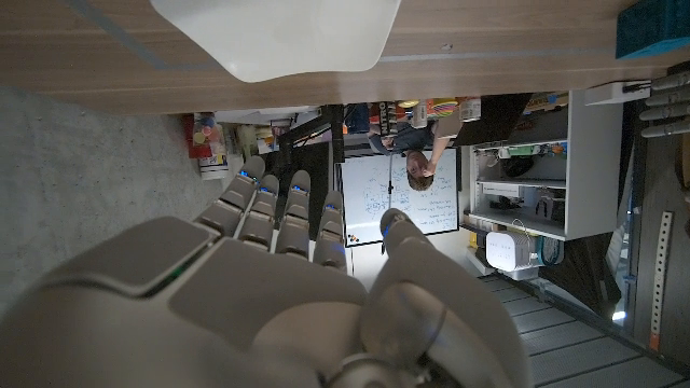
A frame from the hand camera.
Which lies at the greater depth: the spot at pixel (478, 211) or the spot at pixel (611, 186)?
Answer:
The spot at pixel (478, 211).
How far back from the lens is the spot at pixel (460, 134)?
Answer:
Approx. 41.5 inches.
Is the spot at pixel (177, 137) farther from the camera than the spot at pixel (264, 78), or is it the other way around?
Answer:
The spot at pixel (177, 137).
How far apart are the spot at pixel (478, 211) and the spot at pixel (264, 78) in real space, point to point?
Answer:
Approx. 105.4 inches.
